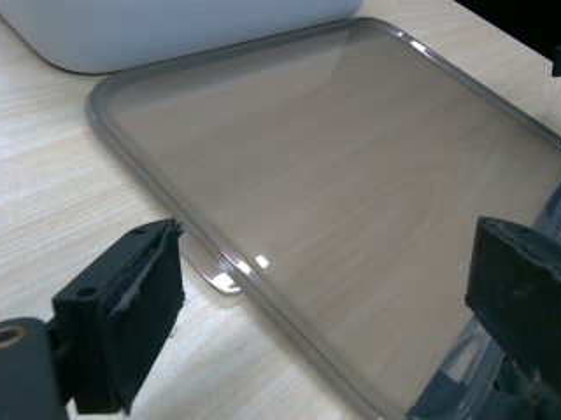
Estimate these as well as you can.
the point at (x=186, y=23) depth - 23.2 centimeters
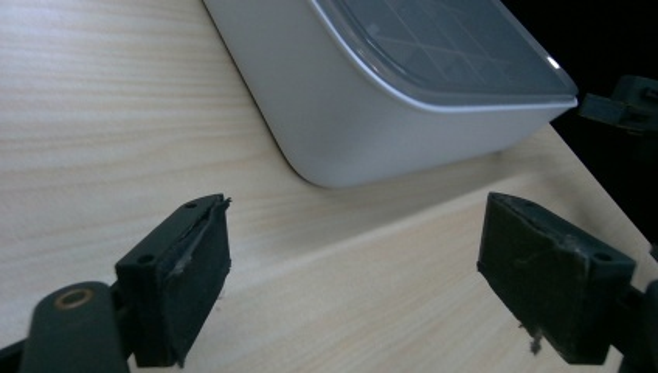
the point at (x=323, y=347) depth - 14.9 centimeters
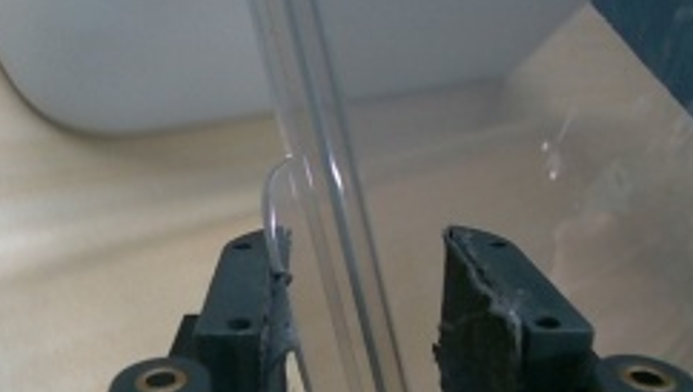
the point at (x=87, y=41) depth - 16.6 centimeters
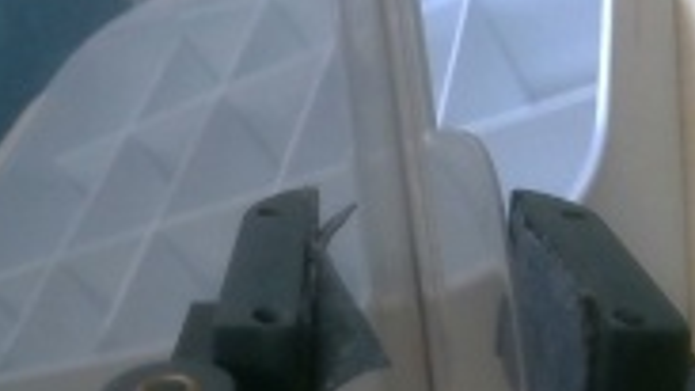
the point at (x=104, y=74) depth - 22.3 centimeters
